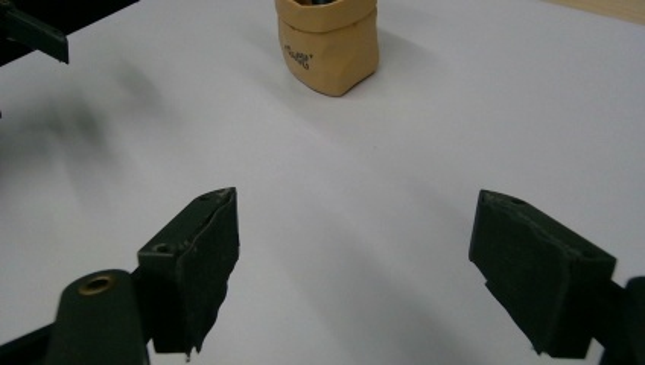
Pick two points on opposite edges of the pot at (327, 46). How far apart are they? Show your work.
Actual size ~ 7.7 cm
Edges: (282, 48), (378, 48)
Size in the image = 378 - 282 = 96 px
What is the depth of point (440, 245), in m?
0.19
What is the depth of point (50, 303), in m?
0.22
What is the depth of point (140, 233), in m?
0.23
